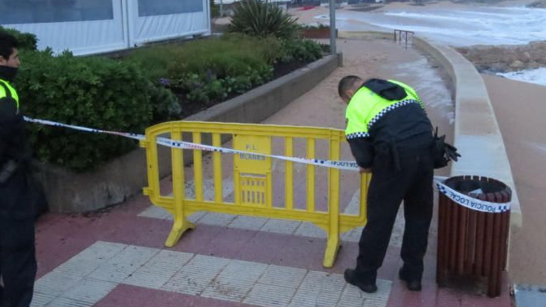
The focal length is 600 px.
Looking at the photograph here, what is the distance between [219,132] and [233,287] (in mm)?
1290

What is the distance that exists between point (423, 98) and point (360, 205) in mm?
8665

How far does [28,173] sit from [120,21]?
10015 mm

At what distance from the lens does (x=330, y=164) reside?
14.9ft

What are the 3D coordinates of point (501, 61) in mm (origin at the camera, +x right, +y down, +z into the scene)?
(9433, -3803, 24922)

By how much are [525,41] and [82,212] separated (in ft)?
135

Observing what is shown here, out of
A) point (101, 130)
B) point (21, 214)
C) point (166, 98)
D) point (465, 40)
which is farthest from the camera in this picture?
point (465, 40)

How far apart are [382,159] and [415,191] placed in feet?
1.42

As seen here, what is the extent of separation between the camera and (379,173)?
402 cm

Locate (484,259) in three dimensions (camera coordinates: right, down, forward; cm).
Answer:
(141, 71, 409)

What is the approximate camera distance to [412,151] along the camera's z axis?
12.8 feet

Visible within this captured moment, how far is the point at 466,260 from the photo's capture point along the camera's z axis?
413cm

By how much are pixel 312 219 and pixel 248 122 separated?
15.3 ft

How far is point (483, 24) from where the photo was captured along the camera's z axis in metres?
63.6

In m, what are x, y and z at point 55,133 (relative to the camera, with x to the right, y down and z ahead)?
(-2.07, -0.19, 5.66)

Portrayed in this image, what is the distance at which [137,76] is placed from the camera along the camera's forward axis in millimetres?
6217

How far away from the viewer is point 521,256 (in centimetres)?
548

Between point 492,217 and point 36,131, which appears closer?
point 492,217

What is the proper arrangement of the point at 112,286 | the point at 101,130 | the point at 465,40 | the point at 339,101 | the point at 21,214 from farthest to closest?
the point at 465,40, the point at 339,101, the point at 101,130, the point at 112,286, the point at 21,214

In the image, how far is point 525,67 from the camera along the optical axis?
23794 mm

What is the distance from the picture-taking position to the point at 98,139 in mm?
5755

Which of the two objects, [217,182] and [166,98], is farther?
[166,98]

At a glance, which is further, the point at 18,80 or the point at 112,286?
the point at 18,80
